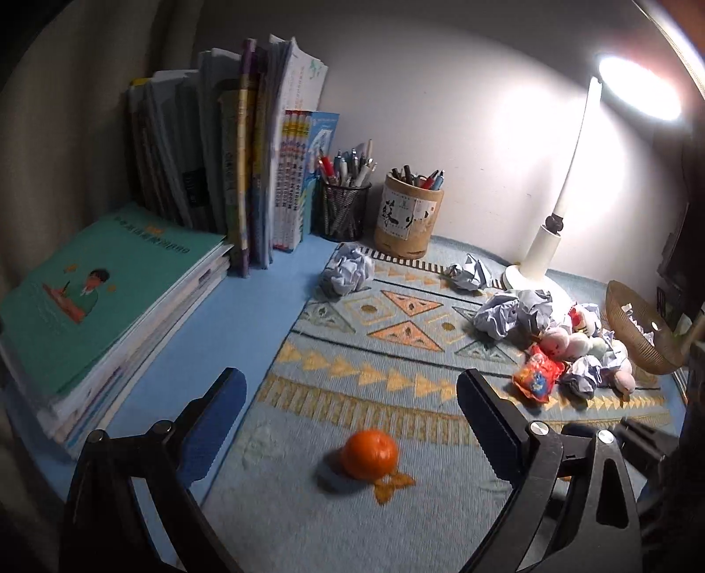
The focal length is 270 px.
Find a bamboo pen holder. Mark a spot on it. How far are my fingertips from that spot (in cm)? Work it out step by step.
Where the fingertips would meet: at (348, 364), depth ~ 13.1 cm
Bamboo pen holder: at (409, 221), depth ~ 39.1 cm
Forward = object depth - fingertip depth = 39.1 - 13.1 = 26.0 cm
Right of the fingertips ~ 9.0 cm
Down from the fingertips ~ -14.5 cm
Straight-line distance = sqrt(forward**2 + right**2 + down**2) = sqrt(26.0**2 + 9.0**2 + (-14.5)**2) = 31.1 cm
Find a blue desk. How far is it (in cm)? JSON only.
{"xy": [212, 331], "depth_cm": 25.5}
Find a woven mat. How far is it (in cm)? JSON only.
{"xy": [397, 520], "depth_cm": 13.8}
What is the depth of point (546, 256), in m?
0.381
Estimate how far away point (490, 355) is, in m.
0.283
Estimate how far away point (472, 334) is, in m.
0.309
